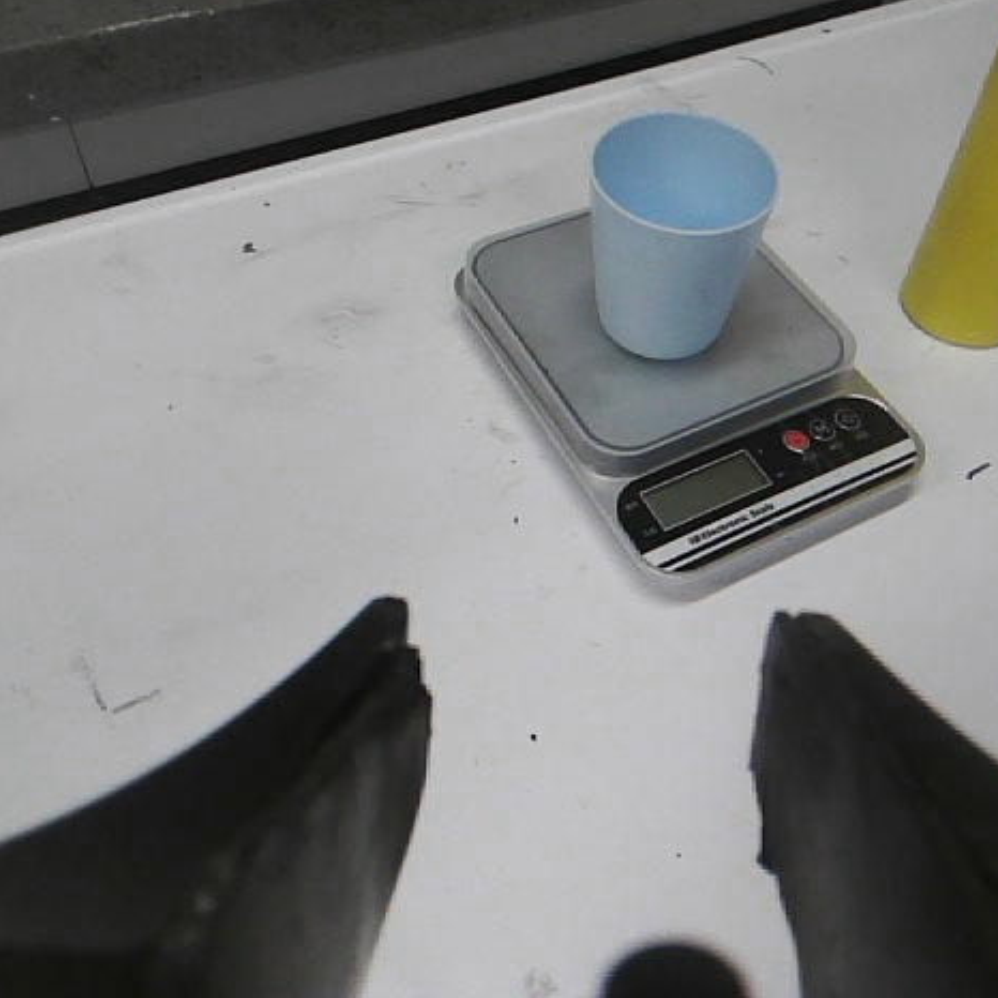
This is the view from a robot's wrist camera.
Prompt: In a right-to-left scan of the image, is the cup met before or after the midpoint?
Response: before

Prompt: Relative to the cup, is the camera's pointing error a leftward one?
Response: yes

